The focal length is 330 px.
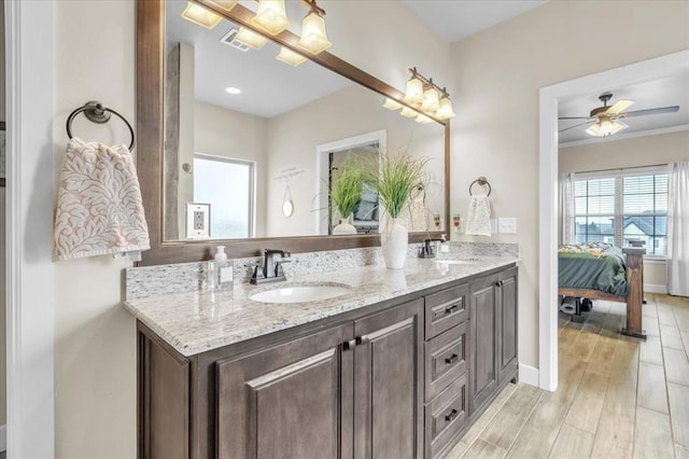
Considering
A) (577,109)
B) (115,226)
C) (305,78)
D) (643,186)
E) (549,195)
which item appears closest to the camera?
(115,226)

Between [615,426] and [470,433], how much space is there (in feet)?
2.73

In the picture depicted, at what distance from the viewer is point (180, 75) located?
4.19 feet

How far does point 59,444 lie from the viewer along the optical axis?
100cm

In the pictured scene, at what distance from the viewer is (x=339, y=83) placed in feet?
6.38

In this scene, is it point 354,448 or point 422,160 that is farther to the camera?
point 422,160

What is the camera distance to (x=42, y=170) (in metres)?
0.96

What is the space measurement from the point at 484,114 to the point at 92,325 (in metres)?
2.79

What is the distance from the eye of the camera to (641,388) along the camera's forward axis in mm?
2268

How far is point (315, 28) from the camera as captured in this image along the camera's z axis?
159 centimetres

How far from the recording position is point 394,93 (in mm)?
2320

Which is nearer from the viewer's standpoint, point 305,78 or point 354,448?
point 354,448

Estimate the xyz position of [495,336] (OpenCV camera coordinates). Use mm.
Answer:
(945, 669, 2053)

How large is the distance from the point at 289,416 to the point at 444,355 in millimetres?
904

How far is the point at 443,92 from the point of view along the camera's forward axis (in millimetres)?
2588

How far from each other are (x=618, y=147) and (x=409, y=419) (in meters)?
6.60

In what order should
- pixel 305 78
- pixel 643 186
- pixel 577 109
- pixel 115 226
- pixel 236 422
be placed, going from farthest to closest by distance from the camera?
pixel 643 186, pixel 577 109, pixel 305 78, pixel 115 226, pixel 236 422

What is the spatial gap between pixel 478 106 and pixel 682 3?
3.90ft

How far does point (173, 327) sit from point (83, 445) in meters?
0.61

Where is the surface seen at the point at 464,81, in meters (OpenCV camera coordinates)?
(1.01, -1.25, 2.77)

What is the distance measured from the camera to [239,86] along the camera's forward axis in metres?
1.50

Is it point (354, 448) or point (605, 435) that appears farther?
point (605, 435)

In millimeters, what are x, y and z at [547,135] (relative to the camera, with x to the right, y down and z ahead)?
(1414, -656, 2289)
